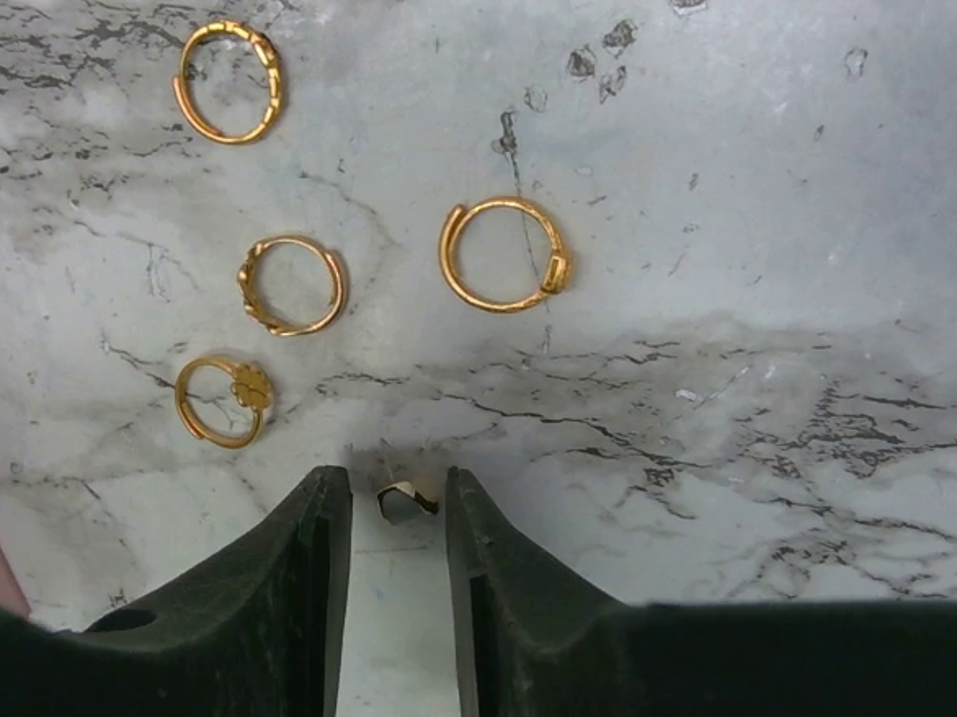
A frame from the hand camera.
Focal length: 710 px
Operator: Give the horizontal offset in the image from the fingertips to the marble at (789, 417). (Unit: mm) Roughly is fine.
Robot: right: 75 mm
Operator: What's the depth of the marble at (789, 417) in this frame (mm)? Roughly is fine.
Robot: ~133 mm
